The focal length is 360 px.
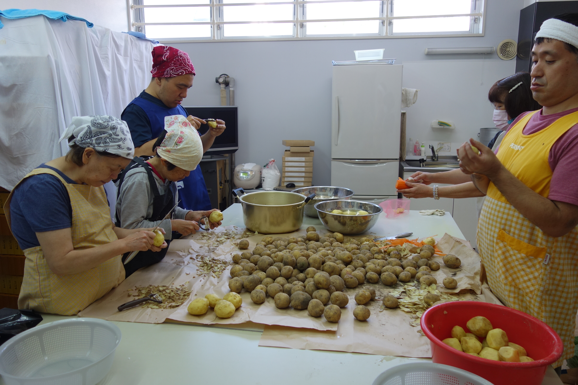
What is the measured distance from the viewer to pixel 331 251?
1.81 meters

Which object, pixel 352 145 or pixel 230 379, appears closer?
pixel 230 379

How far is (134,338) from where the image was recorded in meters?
1.17

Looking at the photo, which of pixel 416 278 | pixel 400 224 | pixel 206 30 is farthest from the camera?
pixel 206 30

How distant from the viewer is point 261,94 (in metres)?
5.22

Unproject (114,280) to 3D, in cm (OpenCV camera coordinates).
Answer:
(-71, 36, 146)

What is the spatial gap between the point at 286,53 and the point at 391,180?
7.58ft

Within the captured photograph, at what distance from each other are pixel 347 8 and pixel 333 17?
0.74 feet

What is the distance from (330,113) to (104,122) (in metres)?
4.11

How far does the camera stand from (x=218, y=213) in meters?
2.01

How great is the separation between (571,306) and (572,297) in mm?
35

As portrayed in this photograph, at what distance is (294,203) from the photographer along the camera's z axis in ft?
7.60

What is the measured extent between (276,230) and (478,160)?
1.27m

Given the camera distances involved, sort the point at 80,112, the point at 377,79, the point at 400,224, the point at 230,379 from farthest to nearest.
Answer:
1. the point at 377,79
2. the point at 80,112
3. the point at 400,224
4. the point at 230,379

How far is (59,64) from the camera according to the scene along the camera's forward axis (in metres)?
2.76

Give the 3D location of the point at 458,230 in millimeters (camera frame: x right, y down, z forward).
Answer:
(1073, 240, 2277)

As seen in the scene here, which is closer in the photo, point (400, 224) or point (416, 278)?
point (416, 278)

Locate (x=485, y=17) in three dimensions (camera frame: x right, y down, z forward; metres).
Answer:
(2.51, -2.24, 4.61)

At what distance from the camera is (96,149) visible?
50.6 inches

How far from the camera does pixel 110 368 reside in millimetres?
1017

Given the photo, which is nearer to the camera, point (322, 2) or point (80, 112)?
point (80, 112)

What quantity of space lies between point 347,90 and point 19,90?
323 centimetres

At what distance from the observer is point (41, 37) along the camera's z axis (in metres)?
2.69
